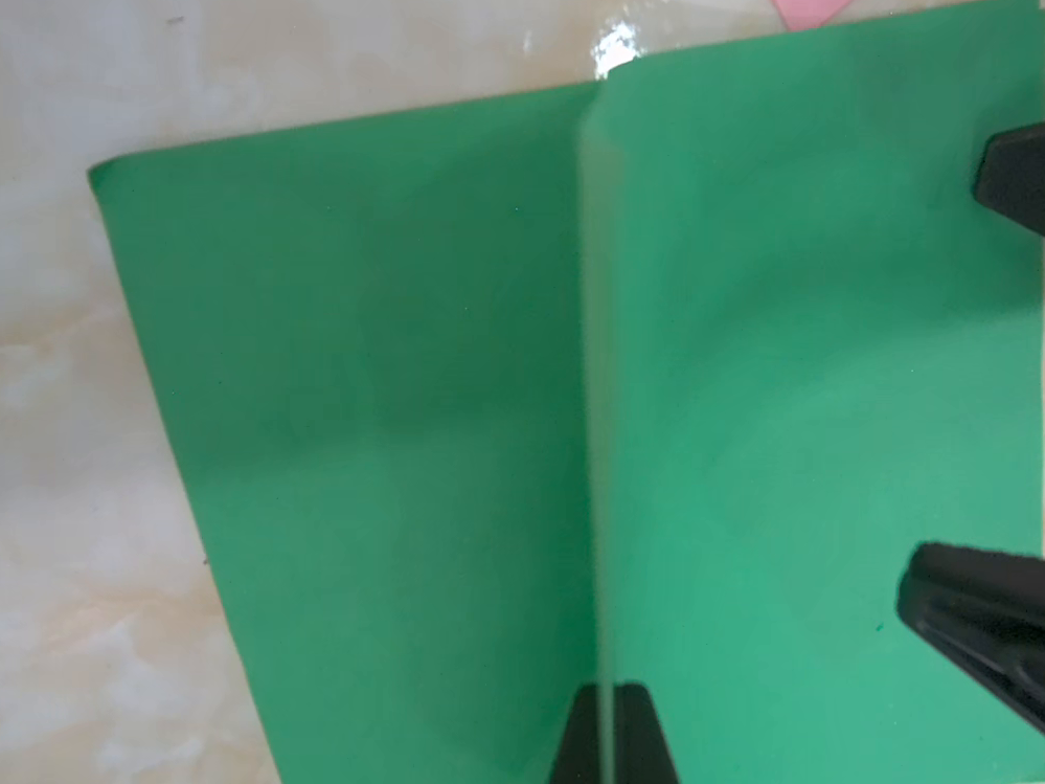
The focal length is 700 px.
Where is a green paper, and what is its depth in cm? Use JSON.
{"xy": [711, 228], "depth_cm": 14.4}
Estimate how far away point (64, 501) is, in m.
0.13
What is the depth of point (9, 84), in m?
0.12
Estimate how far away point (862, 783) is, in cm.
18.9
